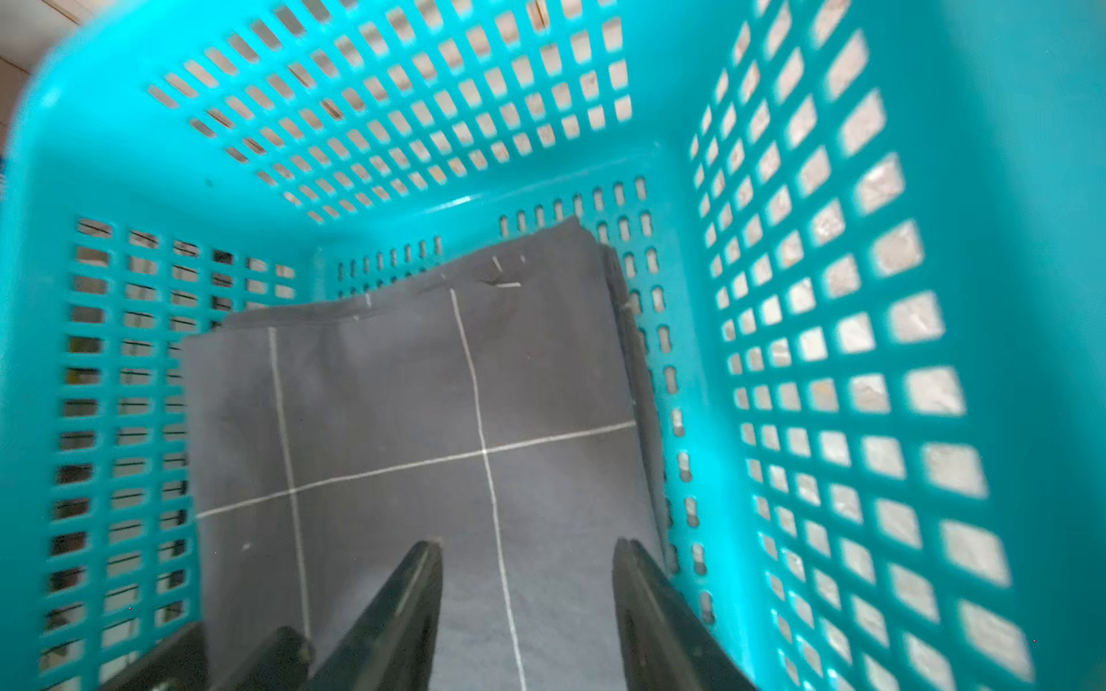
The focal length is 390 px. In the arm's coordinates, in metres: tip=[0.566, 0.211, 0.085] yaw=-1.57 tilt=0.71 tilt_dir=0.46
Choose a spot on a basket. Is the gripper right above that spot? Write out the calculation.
Basket: at (835, 169)
Spot straight below the gripper: (592, 509)
Offset right in the picture ≈ 0.069 m
Offset up in the picture ≈ 0.085 m
Picture right, in the arm's axes = (cos(yaw), sin(yaw)) = (cos(-1.57), sin(-1.57)) = (0.001, -1.000)
Picture up, in the arm's axes = (-sin(yaw), cos(yaw)) = (1.000, 0.001)
Move = offset right * picture right + offset up * picture up = 0.069 * (0.001, -1.000) + 0.085 * (1.000, 0.001) = (0.085, -0.069) m
Target = tip + move = (0.566, 0.211) + (0.085, -0.069) = (0.651, 0.142) m
Distance to move = sqrt(0.085^2 + (-0.069)^2) = 0.109 m
Lined up (within 0.02 m)? 0.109 >= 0.02, so no
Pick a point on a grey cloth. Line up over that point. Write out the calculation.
Grey cloth: at (351, 372)
Spot straight below the gripper: (592, 509)
Offset right in the picture ≈ -0.106 m
Offset up in the picture ≈ 0.049 m
Picture right, in the arm's axes = (cos(yaw), sin(yaw)) = (cos(-1.57), sin(-1.57)) = (0.001, -1.000)
Picture up, in the arm's axes = (-sin(yaw), cos(yaw)) = (1.000, 0.001)
Move = offset right * picture right + offset up * picture up = -0.106 * (0.001, -1.000) + 0.049 * (1.000, 0.001) = (0.049, 0.106) m
Target = tip + move = (0.566, 0.211) + (0.049, 0.106) = (0.615, 0.317) m
Distance to move = sqrt(0.049^2 + 0.106^2) = 0.117 m
Lined up before moving (within 0.02 m)? 0.117 >= 0.02, so no
